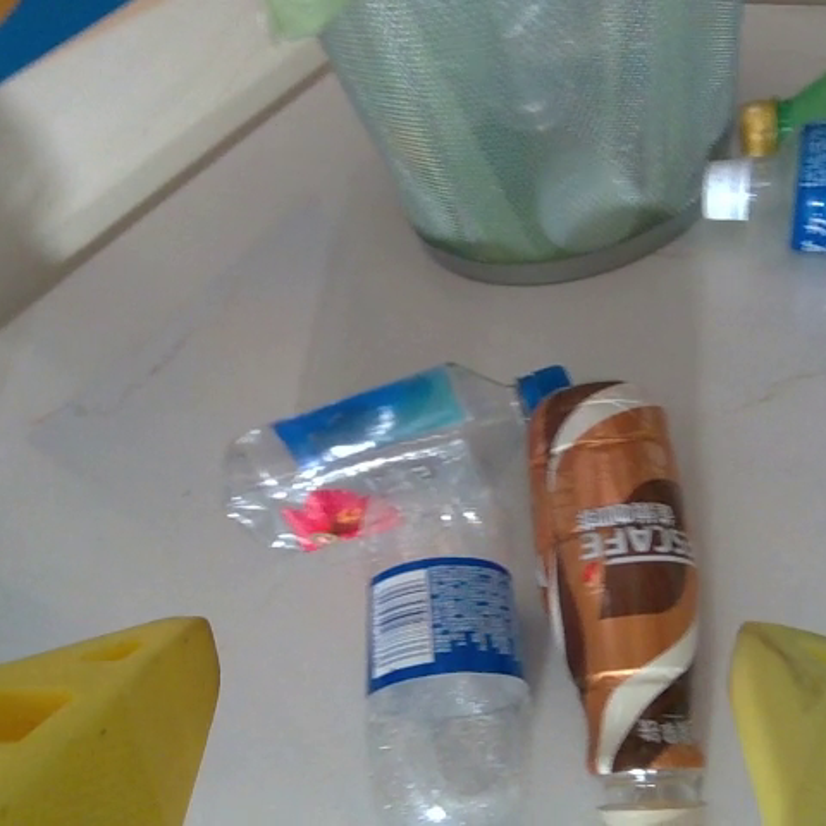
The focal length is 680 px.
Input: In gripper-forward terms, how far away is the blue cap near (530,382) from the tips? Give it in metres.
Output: 0.208 metres
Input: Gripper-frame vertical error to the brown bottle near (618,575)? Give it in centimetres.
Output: 7.5 centimetres down
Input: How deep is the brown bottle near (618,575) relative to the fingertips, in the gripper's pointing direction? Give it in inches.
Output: 4.2 inches
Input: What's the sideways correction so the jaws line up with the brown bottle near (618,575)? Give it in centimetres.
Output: 4.8 centimetres to the right
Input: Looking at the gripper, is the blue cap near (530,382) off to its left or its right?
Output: right
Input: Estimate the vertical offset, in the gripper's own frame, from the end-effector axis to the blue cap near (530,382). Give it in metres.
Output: 0.052 metres down
